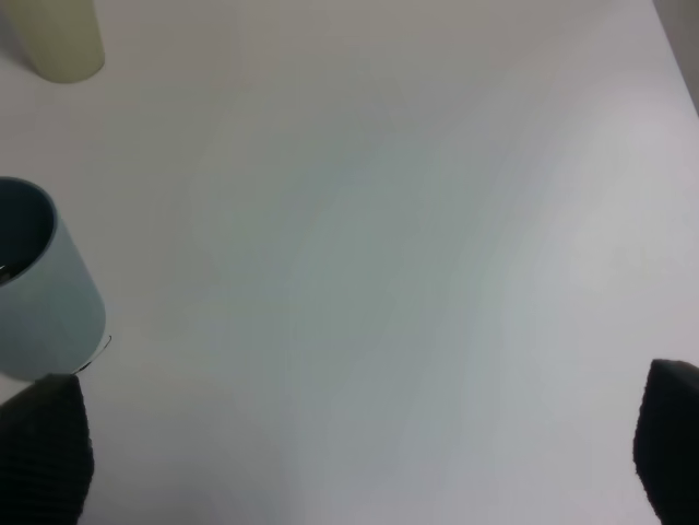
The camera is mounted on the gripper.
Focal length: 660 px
For this photo, is the spot at <428, 263> or the dull teal-green cup located at <38, 296> closer to the camera?
The dull teal-green cup located at <38, 296>
Would you say the spot at <393, 137> or the spot at <269, 282> is farther from the camera?
The spot at <393, 137>
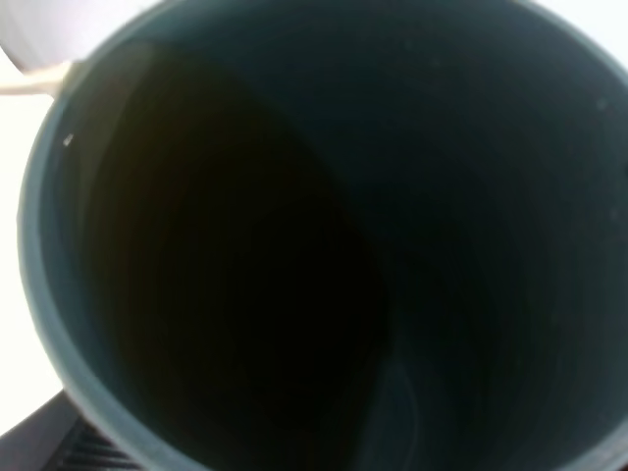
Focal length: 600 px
For this photo, is the spot at <67, 444> or the spot at <558, 184> closer to the camera?
The spot at <67, 444>
Would you say the spot at <17, 443> or the spot at <528, 327> is farther from the camera?
The spot at <528, 327>
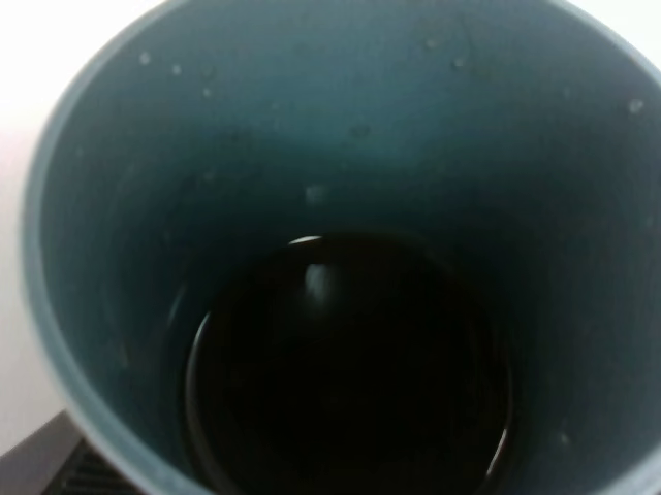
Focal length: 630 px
For this photo, is the spot at <631, 390> or the spot at <336, 288> closer to the camera?
The spot at <631, 390>
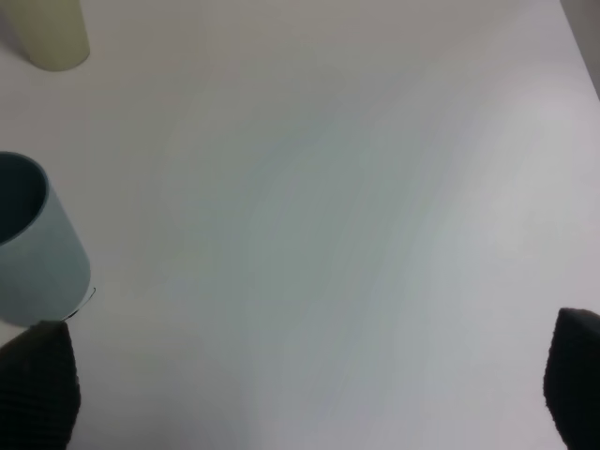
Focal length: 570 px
For this photo, is the teal cup located at <28, 247> or the spot at <468, 151> closer to the camera?
The teal cup located at <28, 247>
